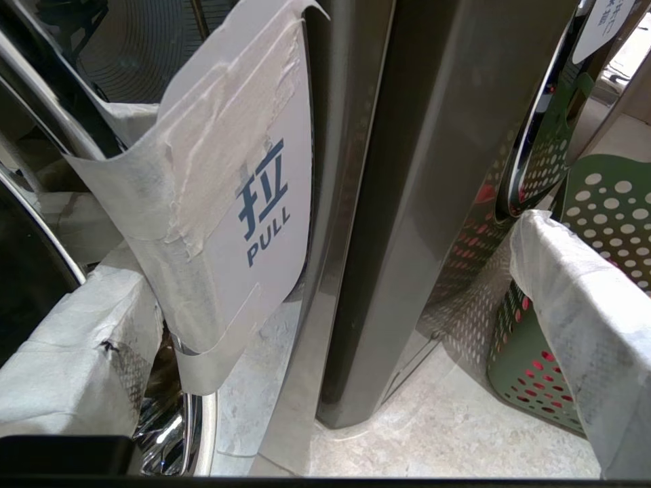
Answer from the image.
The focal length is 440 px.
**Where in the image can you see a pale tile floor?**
(x=461, y=420)

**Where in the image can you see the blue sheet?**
not visible

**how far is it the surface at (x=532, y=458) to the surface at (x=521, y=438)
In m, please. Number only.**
0.030

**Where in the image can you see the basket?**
(x=645, y=224)

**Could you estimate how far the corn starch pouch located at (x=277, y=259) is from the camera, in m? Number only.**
not in this picture

